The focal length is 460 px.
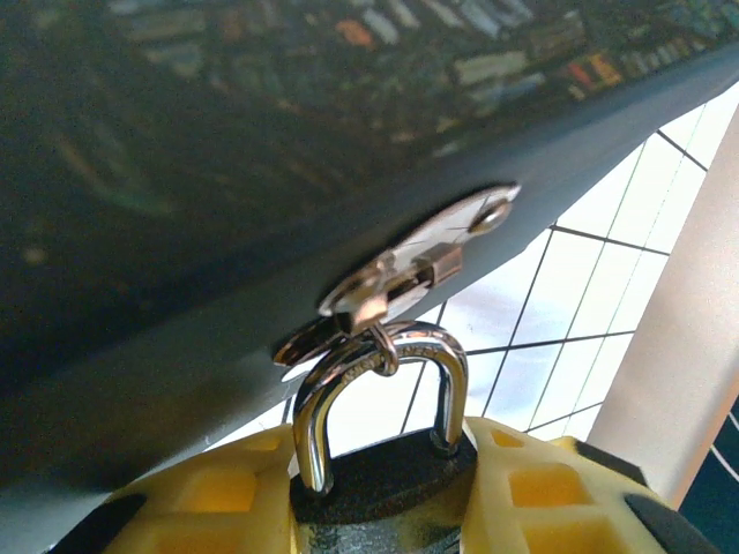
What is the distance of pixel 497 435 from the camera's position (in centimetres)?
8.2

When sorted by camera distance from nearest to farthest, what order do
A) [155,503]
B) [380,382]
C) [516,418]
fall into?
[155,503] → [380,382] → [516,418]

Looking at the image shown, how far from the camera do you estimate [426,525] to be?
72 mm

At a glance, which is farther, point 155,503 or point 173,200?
point 155,503

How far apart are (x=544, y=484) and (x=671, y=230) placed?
0.544 m

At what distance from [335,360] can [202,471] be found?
0.028 m

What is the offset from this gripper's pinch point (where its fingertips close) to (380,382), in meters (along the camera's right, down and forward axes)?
(0.006, 0.028, 0.181)

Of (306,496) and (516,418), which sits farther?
(516,418)

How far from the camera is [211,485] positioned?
7.0cm

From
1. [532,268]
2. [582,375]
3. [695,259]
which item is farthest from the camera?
[695,259]

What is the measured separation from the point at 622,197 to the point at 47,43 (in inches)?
17.36

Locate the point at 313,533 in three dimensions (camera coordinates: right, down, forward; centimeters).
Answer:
(-0.8, 3.8, 6.9)

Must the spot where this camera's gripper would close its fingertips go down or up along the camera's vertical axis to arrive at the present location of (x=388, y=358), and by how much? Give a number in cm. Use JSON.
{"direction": "up", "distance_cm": 2.3}

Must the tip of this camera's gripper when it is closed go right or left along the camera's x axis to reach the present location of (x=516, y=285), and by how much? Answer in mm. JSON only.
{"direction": "right", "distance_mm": 108}

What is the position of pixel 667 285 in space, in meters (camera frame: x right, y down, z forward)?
(0.377, 0.007, 0.567)

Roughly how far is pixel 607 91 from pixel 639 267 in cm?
50.2

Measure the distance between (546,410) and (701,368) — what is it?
24.0 centimetres

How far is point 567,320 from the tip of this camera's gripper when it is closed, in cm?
37.1

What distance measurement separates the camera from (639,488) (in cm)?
6.7

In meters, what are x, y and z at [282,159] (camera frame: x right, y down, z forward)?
(-0.007, -0.010, 0.039)

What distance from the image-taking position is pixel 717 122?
0.474 m

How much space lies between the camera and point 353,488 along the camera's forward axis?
0.234 ft

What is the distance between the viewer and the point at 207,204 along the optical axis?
3.6 centimetres

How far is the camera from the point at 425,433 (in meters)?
0.079

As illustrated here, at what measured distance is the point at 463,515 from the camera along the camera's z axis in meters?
0.063

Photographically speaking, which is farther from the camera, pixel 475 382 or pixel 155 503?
pixel 475 382
